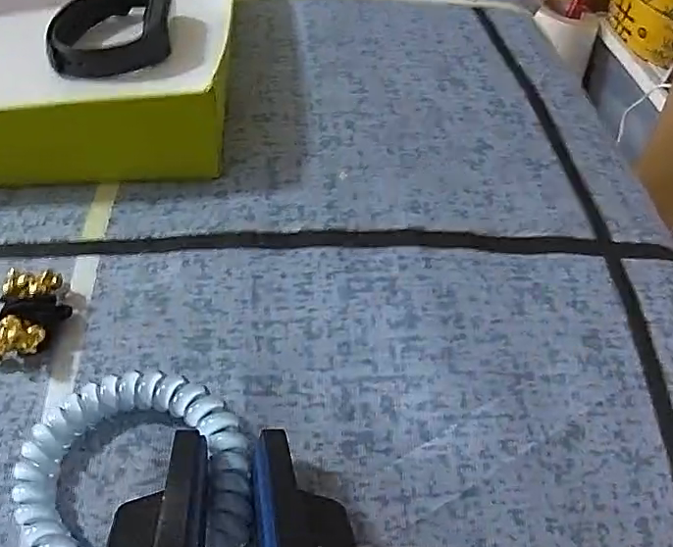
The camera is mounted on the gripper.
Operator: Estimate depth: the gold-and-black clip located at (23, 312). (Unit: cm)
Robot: I'd say 13.5 cm.
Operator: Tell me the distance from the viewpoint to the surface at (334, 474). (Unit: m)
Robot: Roughly 0.124 m.
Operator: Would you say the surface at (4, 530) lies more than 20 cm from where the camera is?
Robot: no
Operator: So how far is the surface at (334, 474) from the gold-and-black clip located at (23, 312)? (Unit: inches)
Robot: Roughly 3.3 in.
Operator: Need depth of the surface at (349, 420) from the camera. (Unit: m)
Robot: 0.133 m, roughly.
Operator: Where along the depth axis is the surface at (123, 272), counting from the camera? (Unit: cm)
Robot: About 15.5 cm from the camera.
